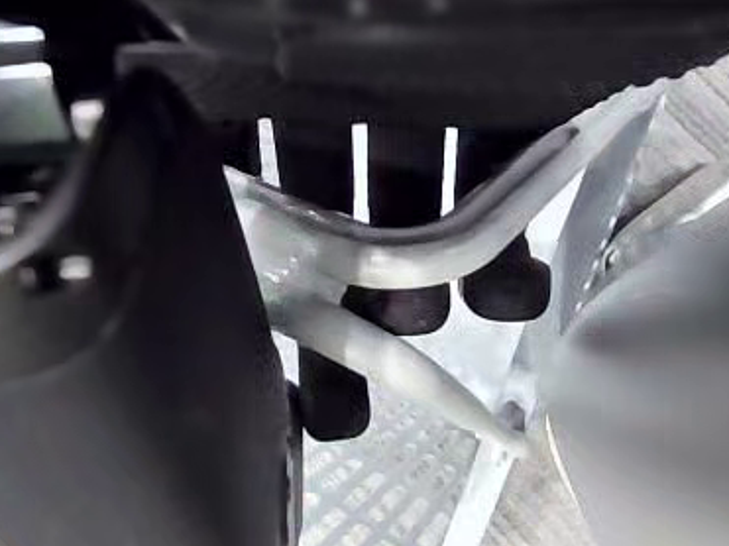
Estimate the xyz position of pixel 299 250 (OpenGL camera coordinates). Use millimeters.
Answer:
(-10, 4, -94)

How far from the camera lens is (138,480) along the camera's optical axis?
0.228 feet

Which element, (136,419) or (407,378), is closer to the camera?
(136,419)

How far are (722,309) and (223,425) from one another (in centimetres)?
9.8

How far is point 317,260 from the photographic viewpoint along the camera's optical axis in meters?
0.094

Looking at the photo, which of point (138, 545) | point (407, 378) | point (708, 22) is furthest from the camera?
point (407, 378)

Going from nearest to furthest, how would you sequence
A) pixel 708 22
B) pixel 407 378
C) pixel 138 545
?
pixel 708 22
pixel 138 545
pixel 407 378

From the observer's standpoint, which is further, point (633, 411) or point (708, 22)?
point (633, 411)

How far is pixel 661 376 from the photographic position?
0.401 feet

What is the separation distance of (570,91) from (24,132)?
54mm

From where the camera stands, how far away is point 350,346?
0.104m

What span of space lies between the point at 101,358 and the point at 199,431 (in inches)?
0.67

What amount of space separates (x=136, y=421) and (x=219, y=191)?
0.025 metres

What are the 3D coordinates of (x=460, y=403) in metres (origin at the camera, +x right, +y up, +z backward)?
(0.021, -0.028, -0.128)

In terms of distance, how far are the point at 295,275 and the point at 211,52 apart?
0.154ft

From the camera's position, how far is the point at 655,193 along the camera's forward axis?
1.744 ft

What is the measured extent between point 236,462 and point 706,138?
1.866ft

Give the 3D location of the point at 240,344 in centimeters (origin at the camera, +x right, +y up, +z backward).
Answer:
(-1.5, -0.9, -7.5)

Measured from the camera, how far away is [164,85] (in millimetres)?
59

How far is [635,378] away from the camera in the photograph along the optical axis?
0.128 meters

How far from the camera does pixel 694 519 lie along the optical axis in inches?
4.45

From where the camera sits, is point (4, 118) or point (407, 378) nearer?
point (4, 118)

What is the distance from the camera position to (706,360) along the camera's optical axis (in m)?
0.114
